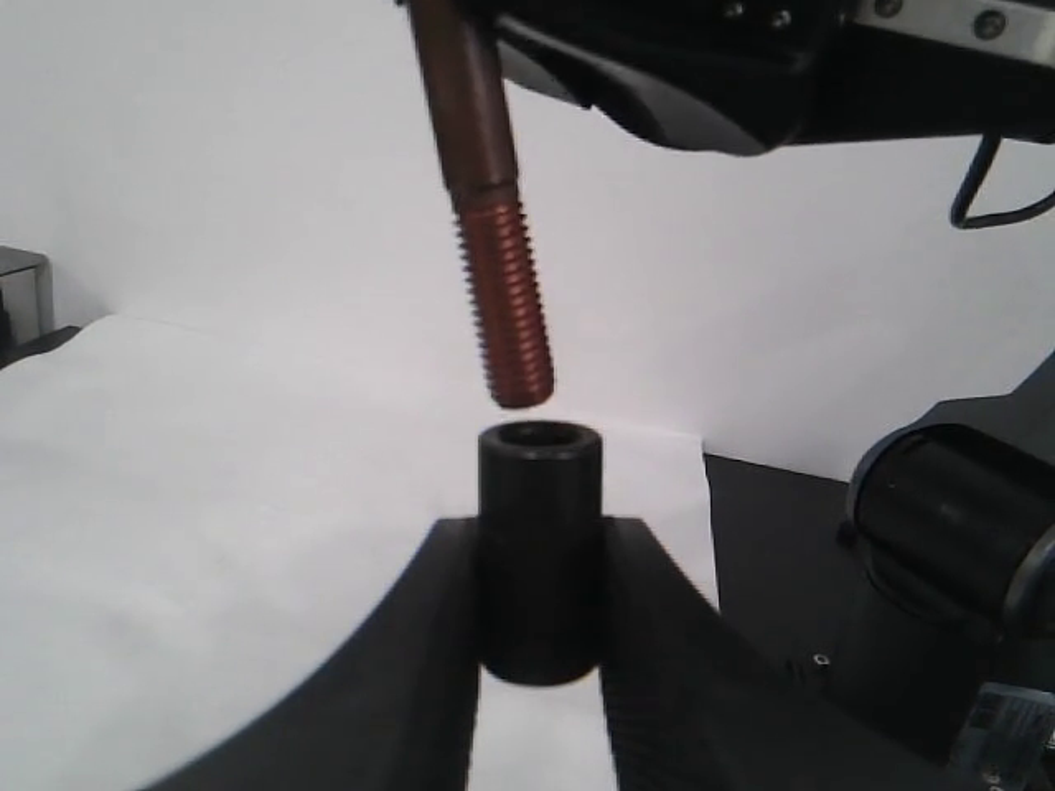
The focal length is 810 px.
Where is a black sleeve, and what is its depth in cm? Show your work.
Position in the image: (538, 546)
Edges: (540, 421), (540, 684)
Apparent span = 684 - 421 = 263 px
True span ≈ 3.6 cm
Distance from the camera = focal length · true span / apparent span = 810 · 3.6 / 263 = 11.1 cm
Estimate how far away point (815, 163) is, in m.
0.629
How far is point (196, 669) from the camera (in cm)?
40.2
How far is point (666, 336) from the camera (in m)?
0.705
